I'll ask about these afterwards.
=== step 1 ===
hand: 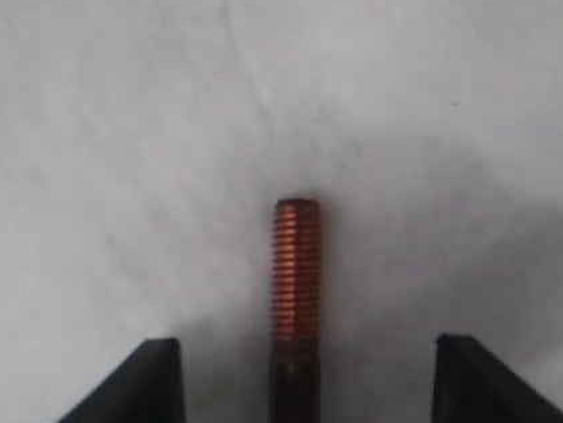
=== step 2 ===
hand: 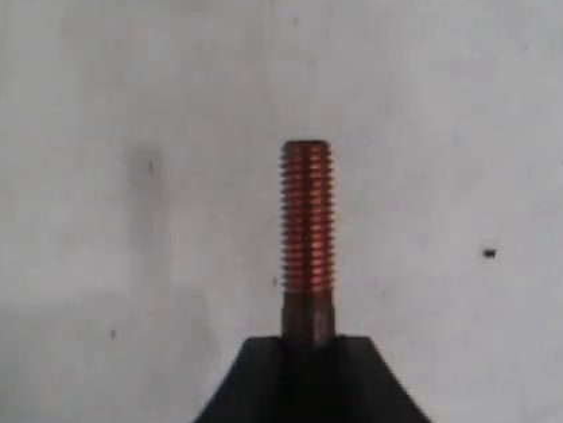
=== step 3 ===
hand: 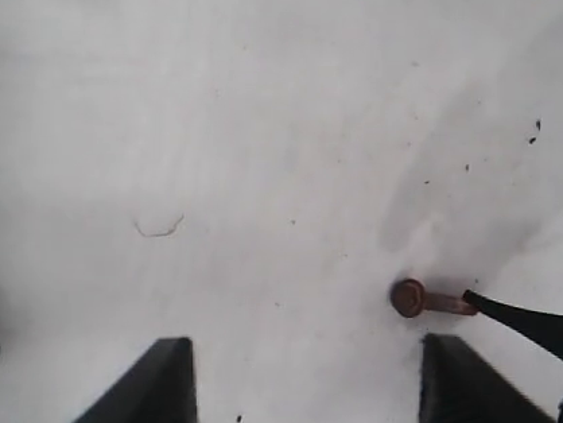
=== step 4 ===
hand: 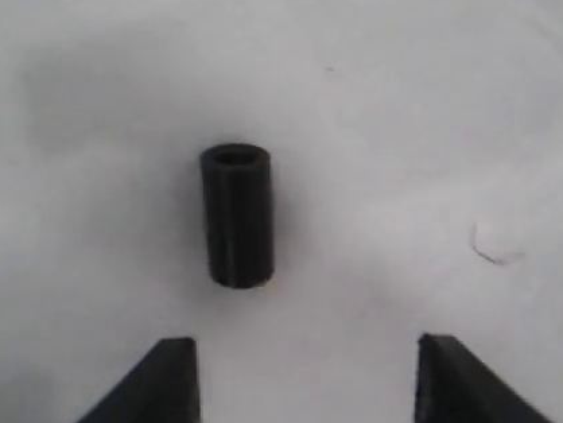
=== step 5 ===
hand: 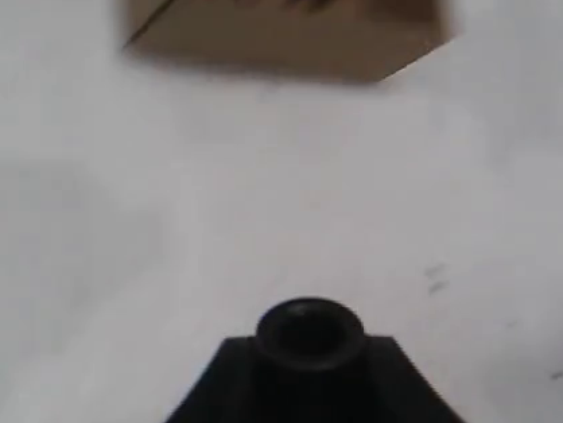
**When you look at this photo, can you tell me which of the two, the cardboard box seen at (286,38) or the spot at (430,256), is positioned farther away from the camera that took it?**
The spot at (430,256)

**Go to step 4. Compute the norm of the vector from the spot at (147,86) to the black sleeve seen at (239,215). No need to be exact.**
~41 millimeters

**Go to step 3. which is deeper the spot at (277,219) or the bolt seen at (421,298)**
The bolt seen at (421,298)

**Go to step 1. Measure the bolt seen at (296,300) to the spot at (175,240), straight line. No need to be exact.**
~29 millimeters

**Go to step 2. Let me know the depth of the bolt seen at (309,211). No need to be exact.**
~114 millimeters

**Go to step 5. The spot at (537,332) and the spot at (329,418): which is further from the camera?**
The spot at (537,332)

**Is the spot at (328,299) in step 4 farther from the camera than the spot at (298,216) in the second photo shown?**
Yes

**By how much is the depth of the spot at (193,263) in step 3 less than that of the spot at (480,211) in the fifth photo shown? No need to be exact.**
171 millimeters

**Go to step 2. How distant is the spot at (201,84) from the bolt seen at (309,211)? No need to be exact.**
~80 millimeters

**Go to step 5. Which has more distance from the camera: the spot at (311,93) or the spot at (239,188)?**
The spot at (311,93)

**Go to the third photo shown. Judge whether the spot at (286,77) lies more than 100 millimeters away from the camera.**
Yes

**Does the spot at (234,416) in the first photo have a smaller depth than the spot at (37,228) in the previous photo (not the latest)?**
Yes

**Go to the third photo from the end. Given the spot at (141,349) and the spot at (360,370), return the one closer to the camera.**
The spot at (141,349)

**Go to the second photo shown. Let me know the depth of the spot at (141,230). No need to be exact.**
~177 millimeters

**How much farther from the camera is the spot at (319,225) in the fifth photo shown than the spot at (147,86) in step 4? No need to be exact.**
189 millimeters

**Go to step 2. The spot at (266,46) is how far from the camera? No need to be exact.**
~184 millimeters

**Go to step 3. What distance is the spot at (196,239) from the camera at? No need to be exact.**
~287 millimeters

